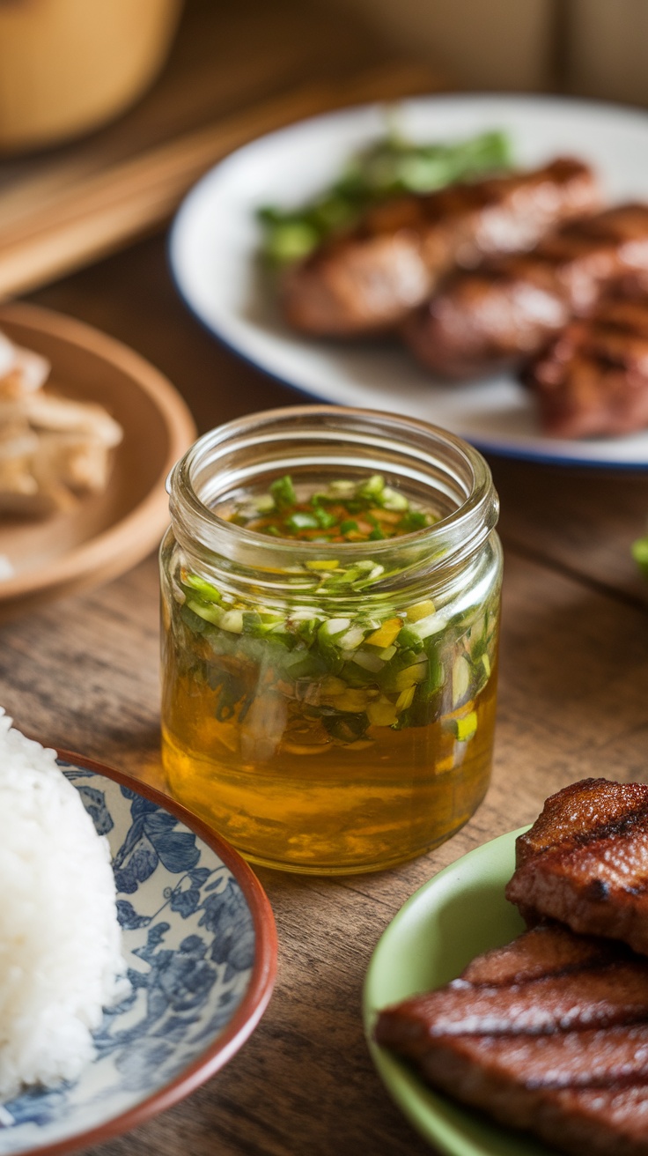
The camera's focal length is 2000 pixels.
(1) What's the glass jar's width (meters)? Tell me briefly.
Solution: Something like 0.069 meters.
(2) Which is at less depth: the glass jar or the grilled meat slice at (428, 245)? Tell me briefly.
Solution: The glass jar, I think.
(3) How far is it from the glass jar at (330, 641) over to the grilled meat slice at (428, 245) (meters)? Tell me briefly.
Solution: Somewhere around 0.286 meters.
